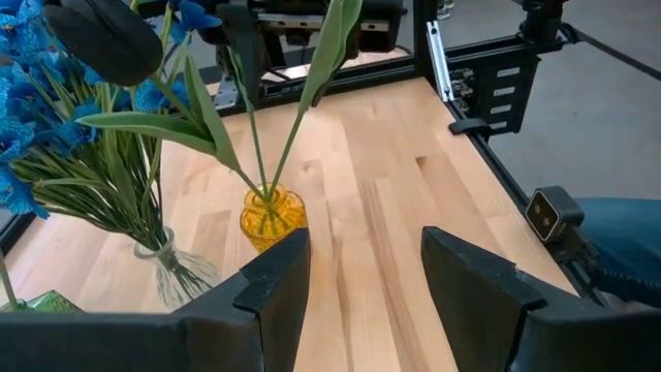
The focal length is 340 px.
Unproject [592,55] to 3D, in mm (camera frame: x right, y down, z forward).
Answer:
(1771, -917, 2260)

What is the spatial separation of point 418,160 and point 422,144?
0.138 ft

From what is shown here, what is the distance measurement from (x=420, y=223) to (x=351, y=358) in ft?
0.587

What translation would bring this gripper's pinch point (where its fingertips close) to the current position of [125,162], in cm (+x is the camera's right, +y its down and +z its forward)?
(-15.5, -3.8, 12.2)

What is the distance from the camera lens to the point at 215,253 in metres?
0.432

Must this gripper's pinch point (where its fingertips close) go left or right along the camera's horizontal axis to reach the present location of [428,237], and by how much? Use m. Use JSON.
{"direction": "right", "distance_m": 0.018}

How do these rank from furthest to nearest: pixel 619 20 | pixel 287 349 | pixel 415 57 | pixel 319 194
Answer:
1. pixel 619 20
2. pixel 415 57
3. pixel 319 194
4. pixel 287 349

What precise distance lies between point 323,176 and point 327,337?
0.245 meters

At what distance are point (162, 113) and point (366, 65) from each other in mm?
590

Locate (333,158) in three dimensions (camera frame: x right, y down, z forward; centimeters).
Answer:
(0.0, -4.9, 53.7)

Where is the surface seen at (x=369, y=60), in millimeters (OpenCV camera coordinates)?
(82, -294, 761)

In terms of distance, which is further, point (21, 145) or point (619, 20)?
point (619, 20)

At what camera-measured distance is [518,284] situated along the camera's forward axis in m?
0.067

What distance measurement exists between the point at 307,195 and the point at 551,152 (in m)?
1.624

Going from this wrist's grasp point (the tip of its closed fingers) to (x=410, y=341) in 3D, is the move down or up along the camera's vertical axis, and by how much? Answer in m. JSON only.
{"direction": "down", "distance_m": 0.124}

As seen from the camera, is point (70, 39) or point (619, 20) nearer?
point (70, 39)

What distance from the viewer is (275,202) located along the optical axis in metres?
0.349

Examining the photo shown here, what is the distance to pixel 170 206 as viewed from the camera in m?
0.516

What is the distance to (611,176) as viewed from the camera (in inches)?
58.14

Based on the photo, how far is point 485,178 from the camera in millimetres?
453

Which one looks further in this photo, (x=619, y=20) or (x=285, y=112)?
(x=619, y=20)

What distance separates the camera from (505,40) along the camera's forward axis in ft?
2.305

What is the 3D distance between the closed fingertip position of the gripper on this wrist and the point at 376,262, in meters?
0.284

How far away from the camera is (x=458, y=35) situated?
110.60 inches

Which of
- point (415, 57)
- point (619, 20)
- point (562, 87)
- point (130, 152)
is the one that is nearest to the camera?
point (130, 152)

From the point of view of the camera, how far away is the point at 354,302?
35.3cm

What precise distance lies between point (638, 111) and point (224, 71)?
7.059ft
